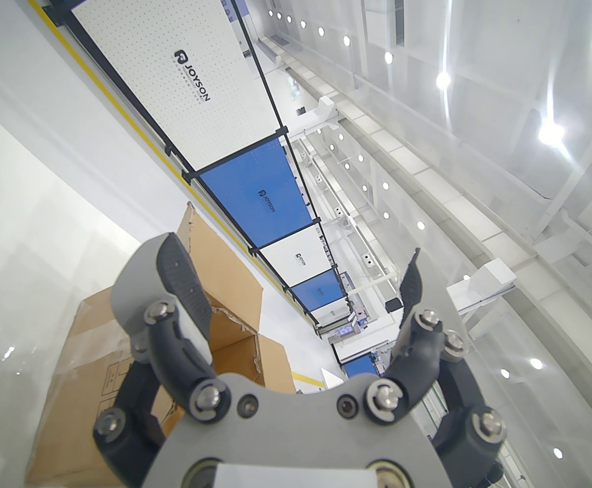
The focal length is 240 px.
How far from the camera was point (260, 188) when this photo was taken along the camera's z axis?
9.301 feet

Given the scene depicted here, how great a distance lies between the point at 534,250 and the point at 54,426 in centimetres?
938.1

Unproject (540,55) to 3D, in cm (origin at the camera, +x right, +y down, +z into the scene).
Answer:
(537.6, -415.3, 435.3)

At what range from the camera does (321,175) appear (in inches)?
398.68

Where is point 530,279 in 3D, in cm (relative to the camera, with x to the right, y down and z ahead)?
(647.5, 99.4, 612.8)

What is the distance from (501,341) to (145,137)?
10.270 m

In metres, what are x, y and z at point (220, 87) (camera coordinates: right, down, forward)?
(-0.650, -1.338, 1.965)

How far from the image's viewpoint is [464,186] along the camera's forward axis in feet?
24.724

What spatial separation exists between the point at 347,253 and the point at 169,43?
839.3cm

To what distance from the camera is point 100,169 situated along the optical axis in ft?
4.542

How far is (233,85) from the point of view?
6.488 ft

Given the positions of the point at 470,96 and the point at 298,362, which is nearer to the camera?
the point at 298,362

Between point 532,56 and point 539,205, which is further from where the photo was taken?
point 539,205

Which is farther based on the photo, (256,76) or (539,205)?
(539,205)

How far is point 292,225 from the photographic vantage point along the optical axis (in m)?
3.447

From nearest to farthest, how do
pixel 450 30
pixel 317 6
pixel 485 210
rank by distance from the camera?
1. pixel 450 30
2. pixel 485 210
3. pixel 317 6

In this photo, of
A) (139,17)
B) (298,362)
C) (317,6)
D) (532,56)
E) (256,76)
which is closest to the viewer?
(139,17)

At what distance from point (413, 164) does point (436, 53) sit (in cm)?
334.4

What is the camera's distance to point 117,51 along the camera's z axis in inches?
63.53

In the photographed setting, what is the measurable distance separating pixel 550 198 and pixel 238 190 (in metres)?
7.880

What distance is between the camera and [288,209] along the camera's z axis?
319.9 cm

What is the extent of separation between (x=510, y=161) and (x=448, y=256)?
3358 millimetres

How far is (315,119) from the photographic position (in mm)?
9918
